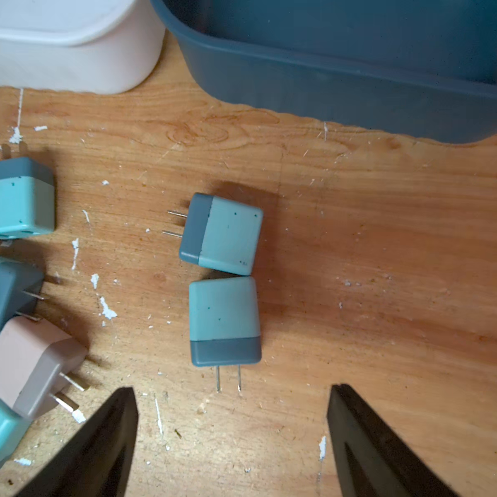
How should the gripper move sideways to line up with the blue bin at pixel <404, 42>: to the left or to the right?
right
Which vertical direction in the image takes the gripper toward the blue bin at pixel <404, 42>, down or up?
up
